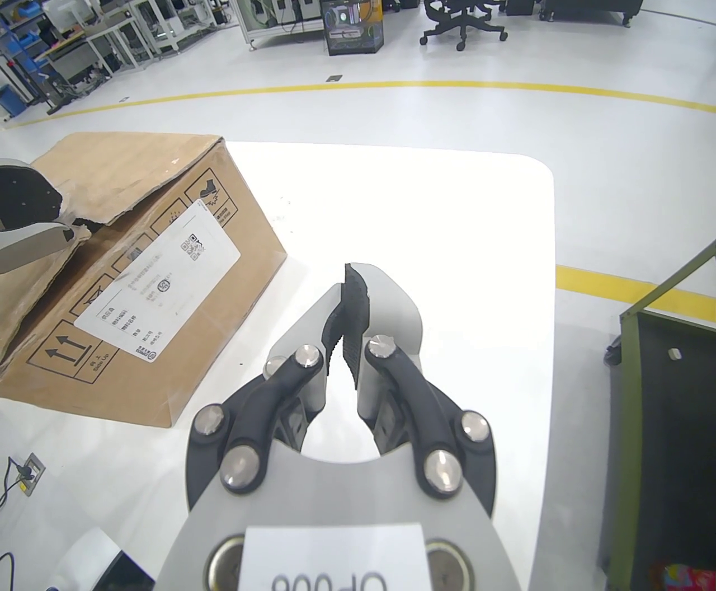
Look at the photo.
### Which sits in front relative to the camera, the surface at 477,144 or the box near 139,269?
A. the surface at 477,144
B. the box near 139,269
B.

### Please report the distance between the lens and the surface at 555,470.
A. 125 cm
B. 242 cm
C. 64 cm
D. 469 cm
C.

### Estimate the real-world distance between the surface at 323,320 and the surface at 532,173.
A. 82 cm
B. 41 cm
B.

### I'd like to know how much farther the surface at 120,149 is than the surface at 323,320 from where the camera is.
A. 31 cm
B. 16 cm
B.

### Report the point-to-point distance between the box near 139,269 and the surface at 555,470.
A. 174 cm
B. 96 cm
B.

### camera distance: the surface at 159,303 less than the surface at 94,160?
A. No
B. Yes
B.

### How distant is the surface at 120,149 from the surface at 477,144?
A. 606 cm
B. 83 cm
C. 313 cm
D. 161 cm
D.

